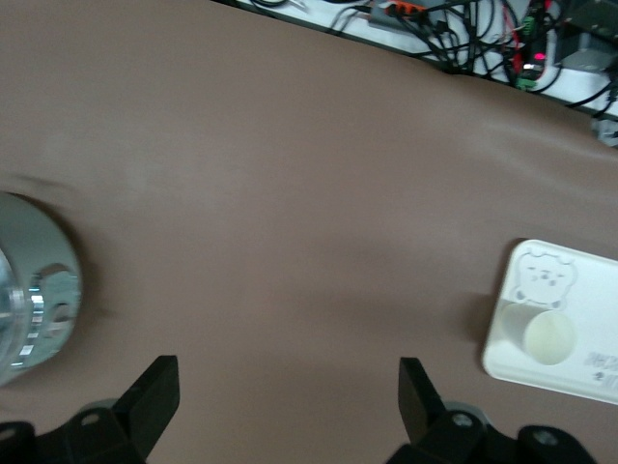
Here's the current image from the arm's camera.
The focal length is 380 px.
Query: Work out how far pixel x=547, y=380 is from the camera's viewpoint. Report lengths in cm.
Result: 58.4cm.
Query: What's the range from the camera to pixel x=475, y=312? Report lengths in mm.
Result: 573mm.
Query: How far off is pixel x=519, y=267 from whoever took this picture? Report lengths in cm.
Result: 57.1cm.
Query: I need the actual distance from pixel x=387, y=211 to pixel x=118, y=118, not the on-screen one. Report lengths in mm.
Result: 398mm.
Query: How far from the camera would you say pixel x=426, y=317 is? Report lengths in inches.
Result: 22.3in.
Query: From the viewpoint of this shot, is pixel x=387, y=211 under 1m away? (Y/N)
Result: Y.
